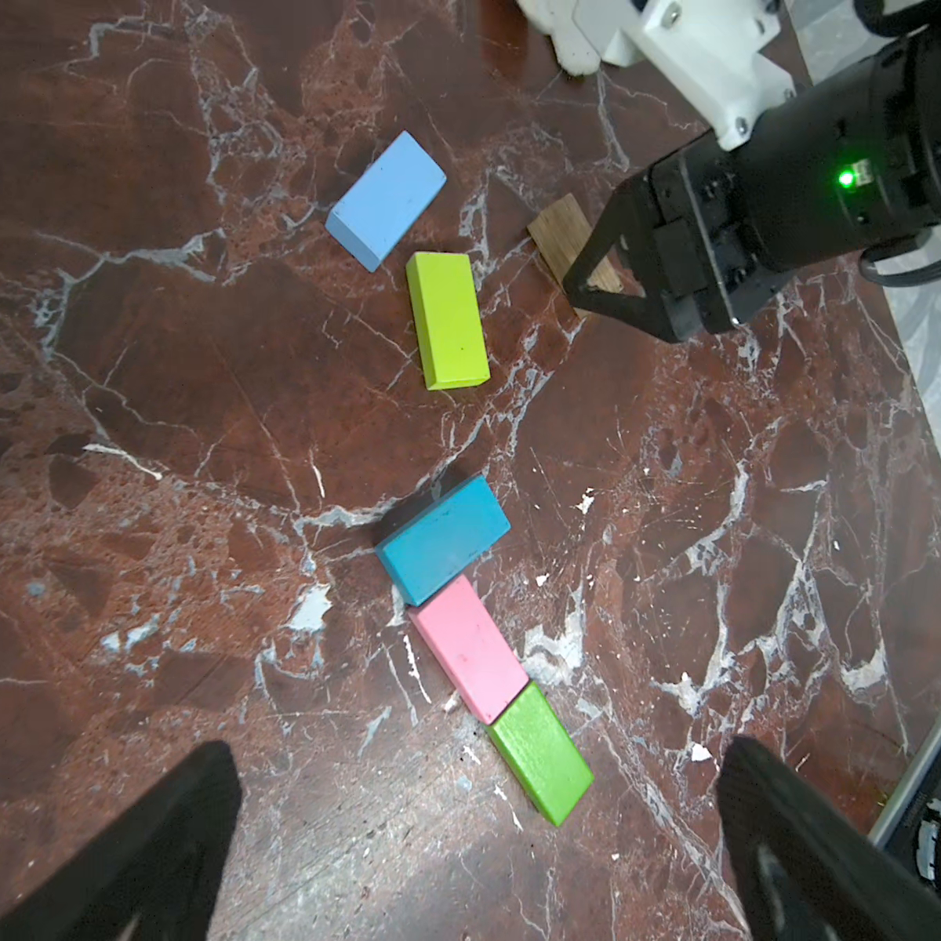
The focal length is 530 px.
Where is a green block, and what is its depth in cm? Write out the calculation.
Pixel: (536, 746)
Endpoints: (509, 705), (575, 805)
Size in the image = sqrt((575 - 509)**2 + (805 - 705)**2) = 120 px
Real size ~ 5.9 cm
Distance = focal length * real size / size in the image = 530 * 5.9 / 120 = 26.1 cm
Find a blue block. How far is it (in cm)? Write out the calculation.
Pixel: (395, 190)
Endpoints: (345, 248), (428, 155)
Size in the image = sqrt((428 - 345)**2 + (248 - 155)**2) = 125 px
Real size ~ 6.3 cm
Distance = focal length * real size / size in the image = 530 * 6.3 / 125 = 26.7 cm
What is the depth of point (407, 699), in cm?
24.2
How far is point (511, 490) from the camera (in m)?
0.280
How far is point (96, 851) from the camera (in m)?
0.069
